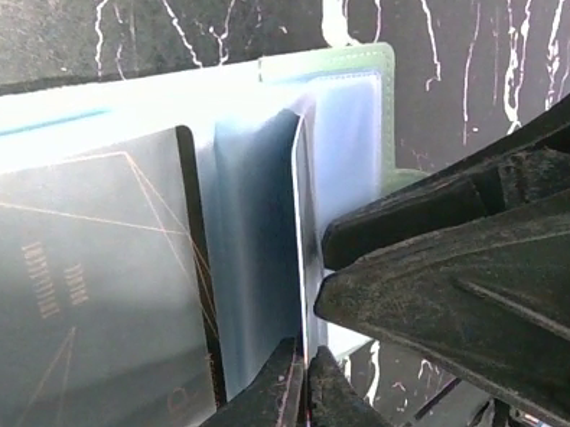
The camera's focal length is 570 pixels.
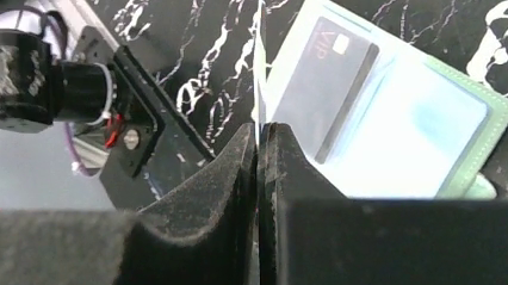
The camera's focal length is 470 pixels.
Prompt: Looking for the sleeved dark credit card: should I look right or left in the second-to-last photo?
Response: Left

